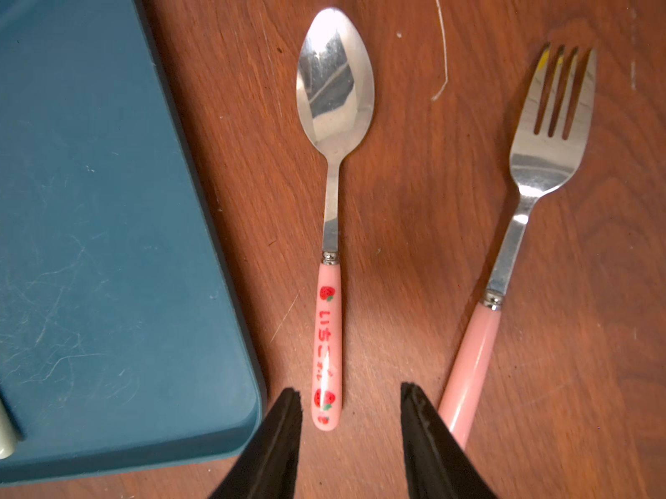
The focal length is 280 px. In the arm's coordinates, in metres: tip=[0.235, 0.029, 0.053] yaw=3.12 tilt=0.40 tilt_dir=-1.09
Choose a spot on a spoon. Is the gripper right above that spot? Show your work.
Spoon: at (335, 87)
Going straight down, the gripper lands at: (373, 345)
Error right in the picture ≈ -0.016 m
Error up in the picture ≈ 0.108 m
Picture right, in the arm's axes = (cos(yaw), sin(yaw)) = (cos(3.12), sin(3.12)) = (-1.000, 0.022)
Picture up, in the arm's axes = (-sin(yaw), cos(yaw)) = (-0.022, -1.000)
Move = error right × picture right + error up × picture up = -0.016 × (-1.000, 0.022) + 0.108 × (-0.022, -1.000) = (0.014, -0.108) m
Target = tip + move = (0.235, 0.029) + (0.014, -0.108) = (0.249, -0.079) m
Distance to move = √(0.014² + (-0.108)²) = 0.109 m
Lined up (within 0.02 m)? 0.109 ≥ 0.02, so no
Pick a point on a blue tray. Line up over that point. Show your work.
Blue tray: at (107, 326)
Going straight down, the gripper lands at: (373, 345)
Error right in the picture ≈ -0.161 m
Error up in the picture ≈ -0.005 m (as if seen from straight overhead; perspective puts the point's pixel above the landing spot)
Picture right, in the arm's axes = (cos(yaw), sin(yaw)) = (cos(3.12), sin(3.12)) = (-1.000, 0.022)
Picture up, in the arm's axes = (-sin(yaw), cos(yaw)) = (-0.022, -1.000)
Move = error right × picture right + error up × picture up = -0.161 × (-1.000, 0.022) + (-0.005) × (-0.022, -1.000) = (0.161, 0.001) m
Target = tip + move = (0.235, 0.029) + (0.161, 0.001) = (0.396, 0.030) m
Distance to move = √(0.161² + 0.001²) = 0.161 m
Lined up to begin with (within 0.02 m)? 0.161 ≥ 0.02, so no
